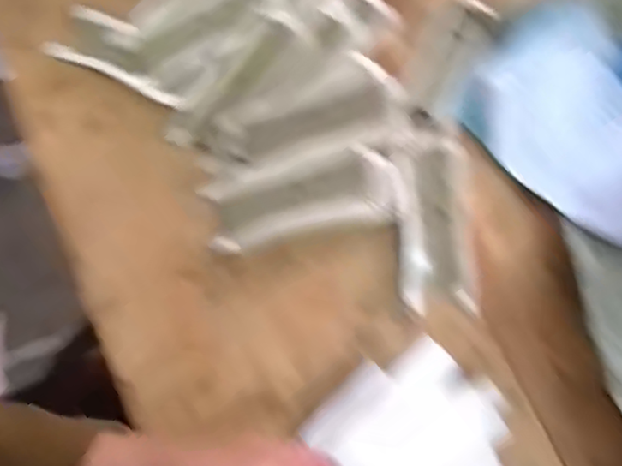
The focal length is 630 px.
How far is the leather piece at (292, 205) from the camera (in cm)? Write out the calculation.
Opposite edges: (214, 216), (396, 178)
True size ≈ 12.6 cm
Size in the image = √((396 − 214)² + (216 − 178)²) = 186 px
Depth = focal length × true size ÷ size in the image = 630 × 12.6 ÷ 186 = 42.7 cm
